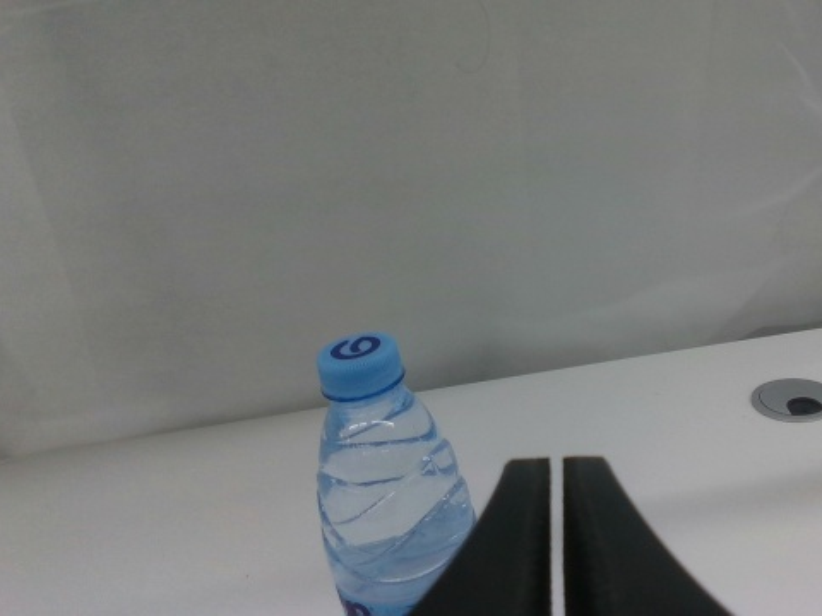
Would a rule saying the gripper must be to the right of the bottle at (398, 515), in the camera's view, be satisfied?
Yes
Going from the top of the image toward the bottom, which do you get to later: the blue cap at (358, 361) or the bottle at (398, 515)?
The bottle
